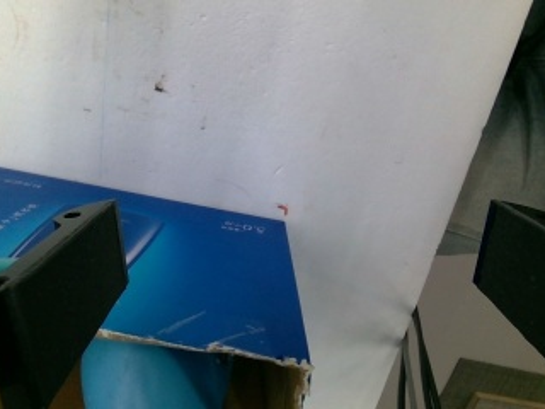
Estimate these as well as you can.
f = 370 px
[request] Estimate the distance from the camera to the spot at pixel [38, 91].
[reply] 10.4 inches
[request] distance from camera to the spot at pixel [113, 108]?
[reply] 10.7 inches
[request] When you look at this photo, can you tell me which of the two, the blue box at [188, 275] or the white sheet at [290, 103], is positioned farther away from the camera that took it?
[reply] The white sheet
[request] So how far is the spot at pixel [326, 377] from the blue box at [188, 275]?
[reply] 9.3 inches
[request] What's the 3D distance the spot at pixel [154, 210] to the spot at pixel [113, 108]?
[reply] 3.2 inches
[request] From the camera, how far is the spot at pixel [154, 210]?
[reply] 10.7 inches
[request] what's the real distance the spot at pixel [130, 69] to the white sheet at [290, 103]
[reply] 4.7 inches
